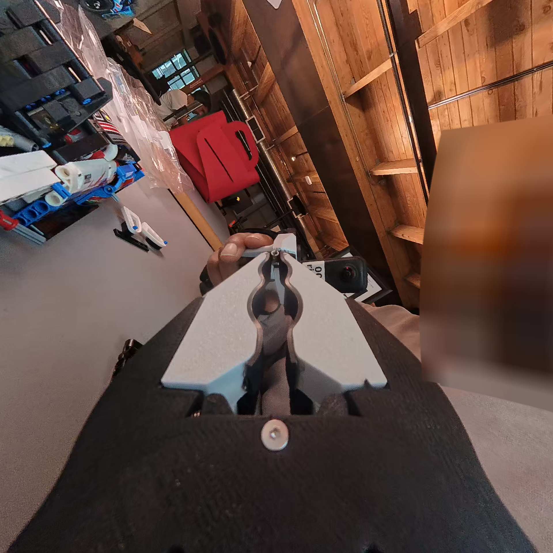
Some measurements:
From the viewpoint of this photo, the small grey lego pin seen at (275, 253) is 134 mm away.
Relative to the camera, the red bag seen at (218, 161) sits at a depth of 927 mm.
The depth at the grey table seen at (75, 299) is 147 mm.
Of the two, the spot at (370, 414) and the spot at (310, 406), the farther is the spot at (310, 406).
The distance between the camera and the spot at (13, 170) comes out to 108 mm.
